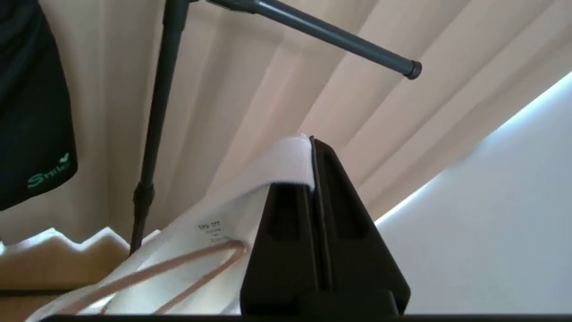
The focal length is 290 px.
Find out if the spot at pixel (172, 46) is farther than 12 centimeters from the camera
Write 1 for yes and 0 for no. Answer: 1
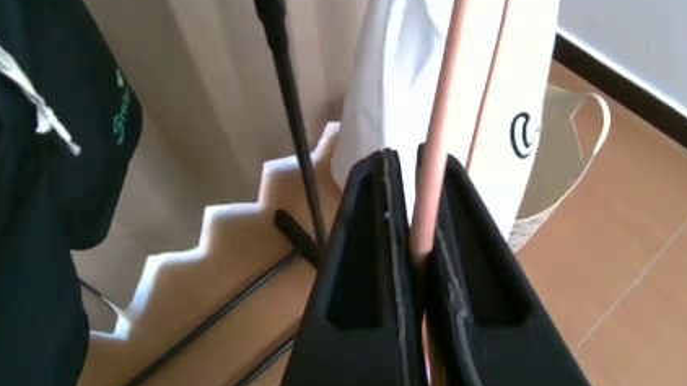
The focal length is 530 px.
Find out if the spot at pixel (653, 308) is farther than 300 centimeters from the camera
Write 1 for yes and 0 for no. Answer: 0
